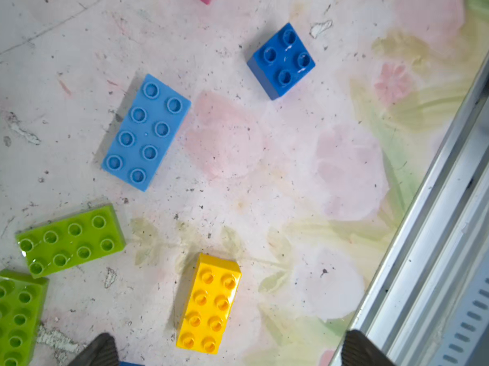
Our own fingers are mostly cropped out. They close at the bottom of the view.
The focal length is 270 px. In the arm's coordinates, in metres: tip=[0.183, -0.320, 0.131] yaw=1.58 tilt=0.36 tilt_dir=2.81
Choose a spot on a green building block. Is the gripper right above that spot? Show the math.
Green building block: pixel (18, 295)
Spot straight below the gripper: (210, 242)
Error right in the picture: about -0.131 m
Error up in the picture: about -0.025 m
Picture right, in the arm's axes = (cos(yaw), sin(yaw)) = (cos(1.58), sin(1.58)) = (-0.009, 1.000)
Picture up, in the arm's axes = (-sin(yaw), cos(yaw)) = (-1.000, -0.009)
Move = error right * picture right + error up * picture up = -0.131 * (-0.009, 1.000) + (-0.025) * (-1.000, -0.009) = (0.026, -0.131) m
New position = tip + move = (0.183, -0.320) + (0.026, -0.131) = (0.209, -0.451) m
Distance to move = sqrt(0.026^2 + (-0.131)^2) = 0.134 m
Lined up (within 0.02 m)? 0.134 >= 0.02, so no
